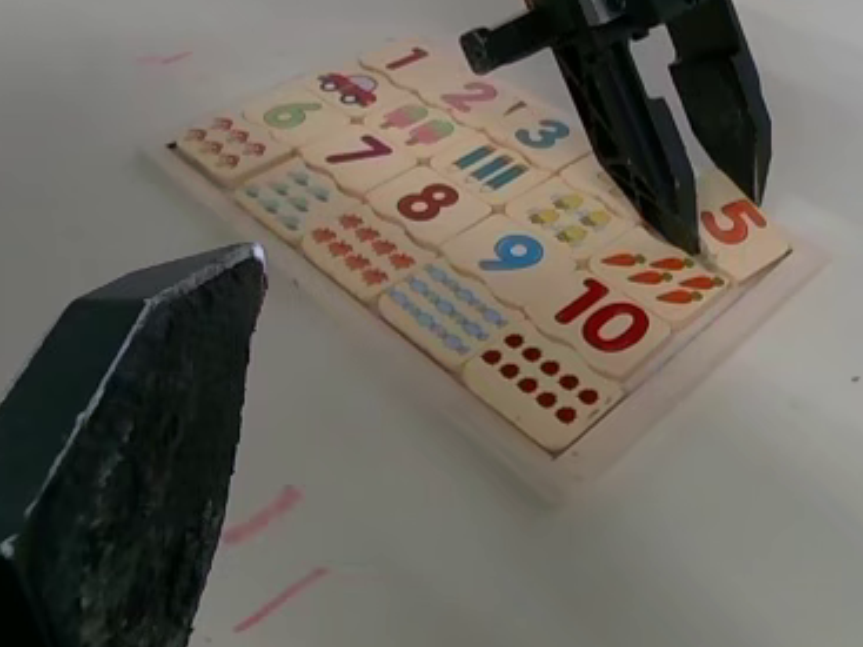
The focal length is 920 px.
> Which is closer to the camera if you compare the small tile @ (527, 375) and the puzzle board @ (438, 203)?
the small tile
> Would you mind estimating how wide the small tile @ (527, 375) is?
3.6 cm
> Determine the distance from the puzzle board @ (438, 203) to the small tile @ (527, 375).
7.7 cm
